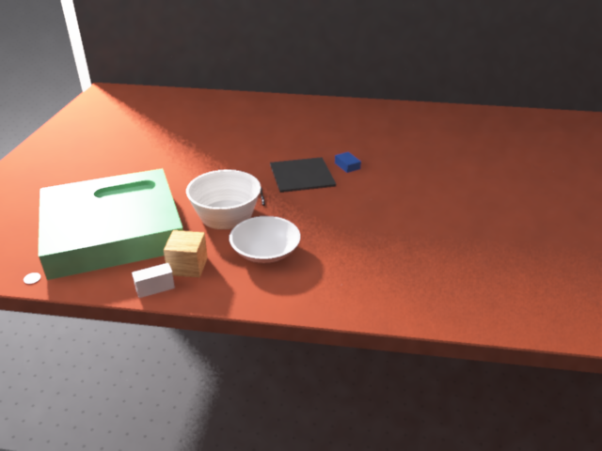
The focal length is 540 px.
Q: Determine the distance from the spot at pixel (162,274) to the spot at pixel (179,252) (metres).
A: 0.039
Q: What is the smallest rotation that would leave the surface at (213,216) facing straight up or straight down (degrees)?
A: 72
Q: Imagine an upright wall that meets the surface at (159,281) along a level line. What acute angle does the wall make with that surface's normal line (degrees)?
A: 90
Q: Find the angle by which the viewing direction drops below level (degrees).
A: 36
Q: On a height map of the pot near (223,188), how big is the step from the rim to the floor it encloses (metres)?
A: 0.049
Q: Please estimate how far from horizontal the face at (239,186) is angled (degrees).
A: 71
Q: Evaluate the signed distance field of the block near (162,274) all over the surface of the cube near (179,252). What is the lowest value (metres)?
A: 0.008
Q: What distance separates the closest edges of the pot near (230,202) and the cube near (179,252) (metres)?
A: 0.056
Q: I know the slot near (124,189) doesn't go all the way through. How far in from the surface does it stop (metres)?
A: 0.010
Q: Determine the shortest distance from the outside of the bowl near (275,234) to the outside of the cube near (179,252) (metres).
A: 0.035
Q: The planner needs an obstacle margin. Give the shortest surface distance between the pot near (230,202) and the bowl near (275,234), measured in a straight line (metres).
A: 0.015
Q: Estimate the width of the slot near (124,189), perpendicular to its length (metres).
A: 0.037
